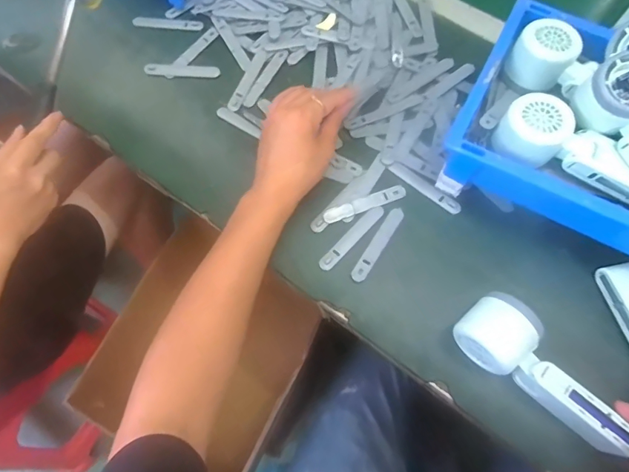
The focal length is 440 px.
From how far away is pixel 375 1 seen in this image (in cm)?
57.5

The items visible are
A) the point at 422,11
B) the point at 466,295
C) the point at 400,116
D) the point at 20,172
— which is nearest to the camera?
the point at 20,172

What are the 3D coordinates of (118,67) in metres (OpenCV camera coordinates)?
(-0.245, -0.210, 0.532)

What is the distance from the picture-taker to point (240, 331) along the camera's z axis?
395 mm

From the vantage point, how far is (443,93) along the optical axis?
1.748 feet

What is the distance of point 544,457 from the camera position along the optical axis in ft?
1.357

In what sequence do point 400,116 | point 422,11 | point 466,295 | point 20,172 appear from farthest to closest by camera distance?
point 422,11
point 400,116
point 466,295
point 20,172

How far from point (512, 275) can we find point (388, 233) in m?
0.132

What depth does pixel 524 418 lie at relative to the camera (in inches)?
16.59

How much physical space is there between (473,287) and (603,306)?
0.404 ft

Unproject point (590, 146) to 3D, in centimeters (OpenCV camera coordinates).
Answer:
(24.7, -8.1, 41.9)

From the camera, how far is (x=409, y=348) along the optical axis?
437 mm

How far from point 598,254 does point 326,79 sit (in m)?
0.346

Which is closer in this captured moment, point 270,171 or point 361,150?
point 270,171

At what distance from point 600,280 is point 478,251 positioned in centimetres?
11.7

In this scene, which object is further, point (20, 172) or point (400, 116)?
point (400, 116)

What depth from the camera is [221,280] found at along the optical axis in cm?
39.6

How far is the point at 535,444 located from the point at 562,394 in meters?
0.065

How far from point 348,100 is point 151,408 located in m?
0.340

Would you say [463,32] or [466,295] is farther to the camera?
[463,32]

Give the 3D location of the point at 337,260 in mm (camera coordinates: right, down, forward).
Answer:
(22, 25, 458)

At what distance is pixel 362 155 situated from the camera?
501 mm

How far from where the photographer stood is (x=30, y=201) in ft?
1.315
